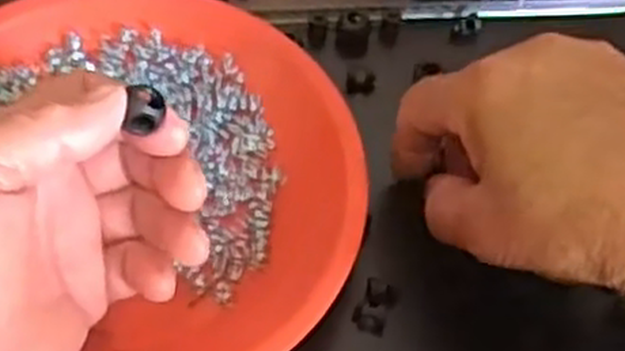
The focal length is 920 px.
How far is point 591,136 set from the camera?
289mm

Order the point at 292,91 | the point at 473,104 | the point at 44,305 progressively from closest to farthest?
the point at 44,305, the point at 473,104, the point at 292,91

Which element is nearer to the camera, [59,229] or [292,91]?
[59,229]

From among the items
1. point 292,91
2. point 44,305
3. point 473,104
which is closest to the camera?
point 44,305

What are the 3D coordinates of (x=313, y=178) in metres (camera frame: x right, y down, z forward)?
(0.000, 0.002, 0.372)

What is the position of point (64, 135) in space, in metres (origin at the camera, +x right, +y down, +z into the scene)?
(-0.072, -0.012, 0.265)

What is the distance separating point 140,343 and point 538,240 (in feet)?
0.48

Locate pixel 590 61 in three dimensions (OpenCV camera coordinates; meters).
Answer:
(0.090, -0.037, 0.313)

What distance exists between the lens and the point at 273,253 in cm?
35.9

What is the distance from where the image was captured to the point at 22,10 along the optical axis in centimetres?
39.6

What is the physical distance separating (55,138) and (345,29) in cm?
19.7

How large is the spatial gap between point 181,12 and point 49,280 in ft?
0.52

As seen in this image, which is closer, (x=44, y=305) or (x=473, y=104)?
(x=44, y=305)

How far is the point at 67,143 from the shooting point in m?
0.27

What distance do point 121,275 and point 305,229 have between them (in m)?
0.08

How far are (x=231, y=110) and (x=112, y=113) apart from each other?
0.12 meters

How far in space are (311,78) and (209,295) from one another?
0.10m

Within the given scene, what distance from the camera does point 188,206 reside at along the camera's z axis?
297 millimetres

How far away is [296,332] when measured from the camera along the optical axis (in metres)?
0.32

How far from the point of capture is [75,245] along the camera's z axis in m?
0.30

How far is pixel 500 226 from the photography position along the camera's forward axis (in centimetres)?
30.6

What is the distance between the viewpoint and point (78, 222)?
0.30 meters
